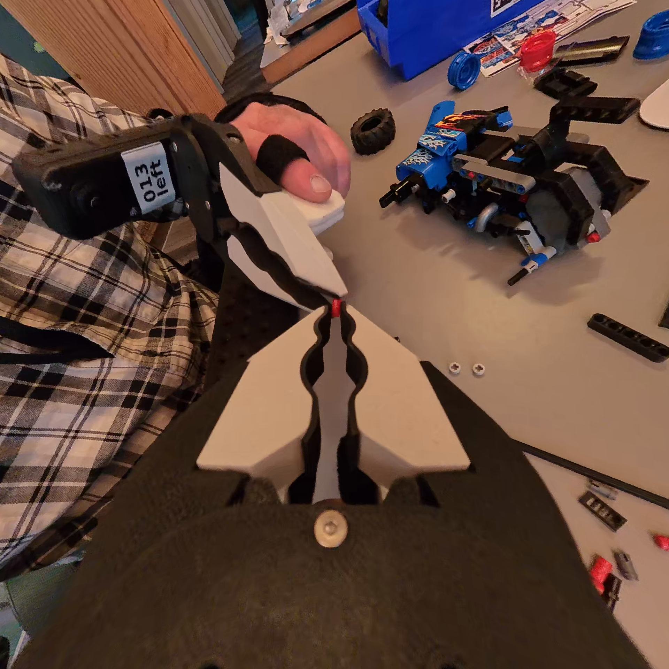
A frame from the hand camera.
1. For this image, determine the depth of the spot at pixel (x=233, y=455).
6.5 cm.
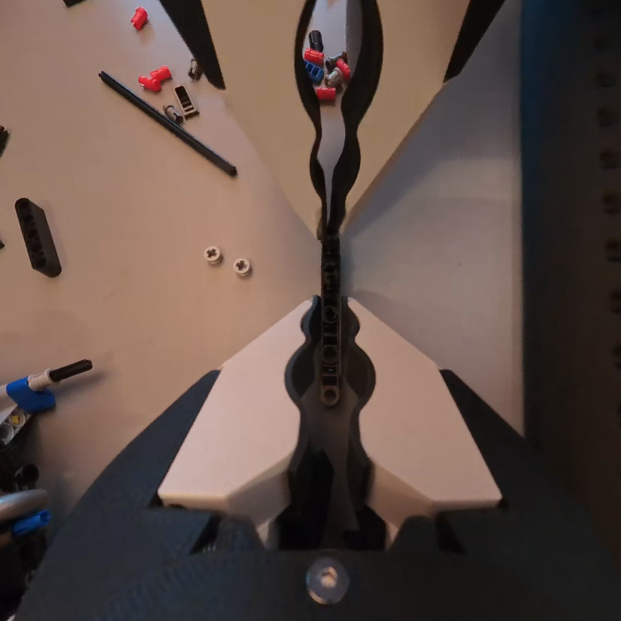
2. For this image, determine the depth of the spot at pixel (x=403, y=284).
15.6 cm.
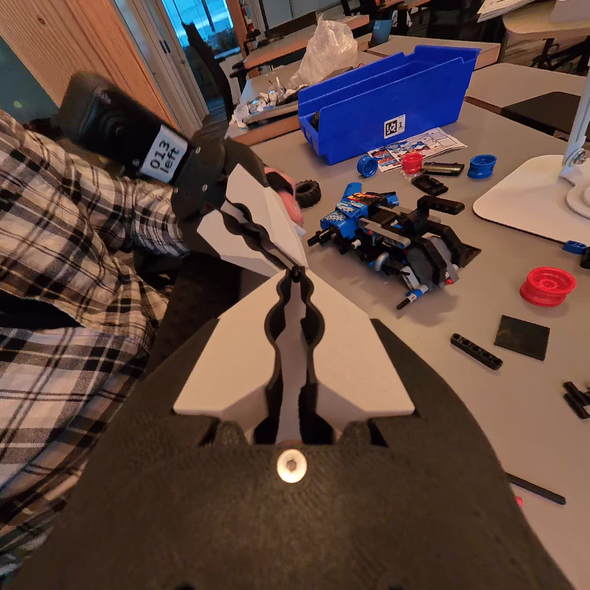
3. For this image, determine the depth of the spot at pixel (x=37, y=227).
24.1 cm.
